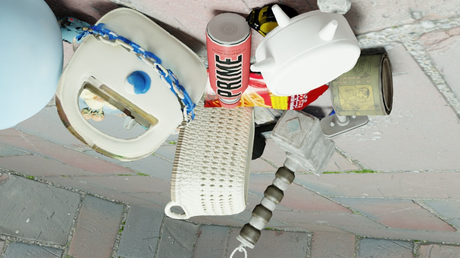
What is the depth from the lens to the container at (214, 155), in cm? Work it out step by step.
Edge pixels: (199, 104), (199, 216)
Physical size across the line of sight ≈ 21.8 cm
Size in pixels = 216 - 104 = 112 px
Focal length ≈ 440 px
Distance from the camera = focal length * physical size / size in pixels = 440 * 21.8 / 112 = 85.6 cm
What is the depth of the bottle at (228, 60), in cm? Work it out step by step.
Edge pixels: (228, 12), (228, 108)
Physical size across the line of sight ≈ 14.3 cm
Size in pixels = 108 - 12 = 96 px
Distance from the camera = focal length * physical size / size in pixels = 440 * 14.3 / 96 = 65.5 cm
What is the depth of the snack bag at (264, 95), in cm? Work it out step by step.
Edge pixels: (206, 86), (325, 91)
Physical size across the line of sight ≈ 21.2 cm
Size in pixels = sqrt((325 - 206)^2 + (91 - 86)^2) = 119 px
Distance from the camera = focal length * physical size / size in pixels = 440 * 21.2 / 119 = 78.4 cm
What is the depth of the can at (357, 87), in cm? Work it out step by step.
Edge pixels: (362, 52), (362, 115)
Physical size across the line of sight ≈ 9.3 cm
Size in pixels = 115 - 52 = 63 px
Distance from the camera = focal length * physical size / size in pixels = 440 * 9.3 / 63 = 65.0 cm
